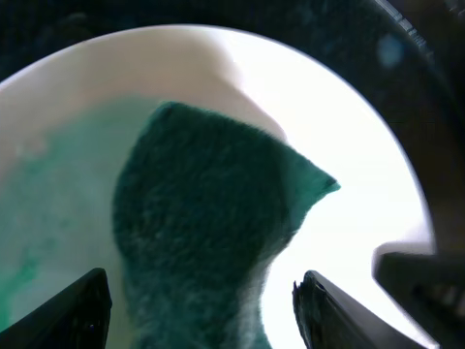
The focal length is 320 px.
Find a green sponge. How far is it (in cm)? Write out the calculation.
Location: (202, 194)
Endpoints: (112, 201), (266, 268)
Apparent size = √((266 - 112)² + (268 - 201)²) = 168 px
Real size ≈ 6.4 cm
Distance = focal length · real size / apparent size = 320 · 6.4 / 168 = 12.2 cm
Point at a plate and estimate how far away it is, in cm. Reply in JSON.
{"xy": [357, 194], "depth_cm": 13.6}
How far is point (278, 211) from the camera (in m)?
0.127
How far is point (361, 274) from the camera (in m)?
0.136
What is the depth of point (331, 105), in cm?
12.9
